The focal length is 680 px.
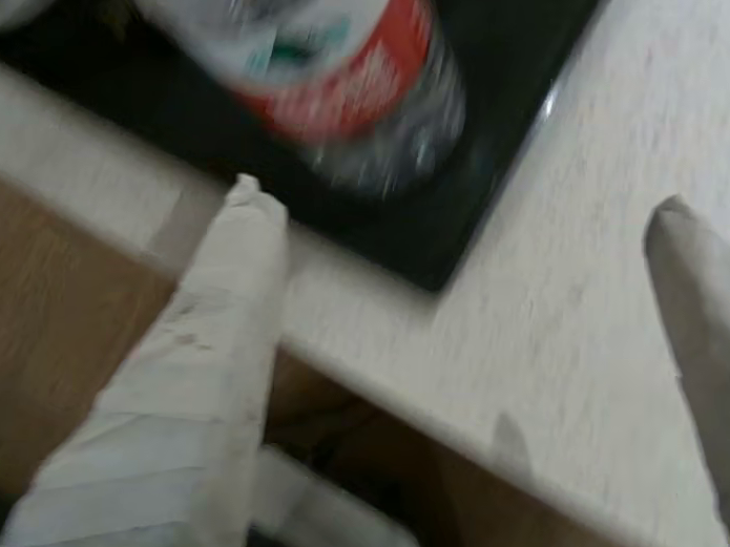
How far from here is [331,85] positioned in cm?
18.1

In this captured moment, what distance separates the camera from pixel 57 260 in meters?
1.22

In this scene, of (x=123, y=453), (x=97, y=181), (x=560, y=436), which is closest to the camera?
(x=123, y=453)

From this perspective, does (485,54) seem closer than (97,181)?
Yes

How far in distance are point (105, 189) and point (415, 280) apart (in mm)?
157

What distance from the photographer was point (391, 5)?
0.580ft

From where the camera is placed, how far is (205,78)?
0.30 meters

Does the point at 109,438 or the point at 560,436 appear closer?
the point at 109,438

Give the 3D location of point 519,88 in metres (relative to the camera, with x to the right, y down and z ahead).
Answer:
(0.058, -0.069, 0.250)

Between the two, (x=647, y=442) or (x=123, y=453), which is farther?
(x=647, y=442)

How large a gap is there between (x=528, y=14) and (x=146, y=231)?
18.4 cm

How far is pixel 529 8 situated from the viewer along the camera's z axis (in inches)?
10.08

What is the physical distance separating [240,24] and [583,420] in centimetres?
16.1

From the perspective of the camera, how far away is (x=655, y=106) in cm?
23.5

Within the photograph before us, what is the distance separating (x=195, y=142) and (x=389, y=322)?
0.394 ft

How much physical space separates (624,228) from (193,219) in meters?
0.18

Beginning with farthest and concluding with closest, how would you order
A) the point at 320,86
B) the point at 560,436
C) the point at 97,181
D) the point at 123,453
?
1. the point at 97,181
2. the point at 560,436
3. the point at 320,86
4. the point at 123,453

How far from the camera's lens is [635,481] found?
21.2cm

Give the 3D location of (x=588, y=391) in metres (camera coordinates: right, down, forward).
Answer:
(0.076, 0.040, 0.224)

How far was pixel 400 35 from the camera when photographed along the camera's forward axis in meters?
0.18

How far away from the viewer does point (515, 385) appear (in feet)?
0.76

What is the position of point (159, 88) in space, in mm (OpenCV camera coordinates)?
(-92, -83, 312)

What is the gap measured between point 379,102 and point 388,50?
1.7 centimetres
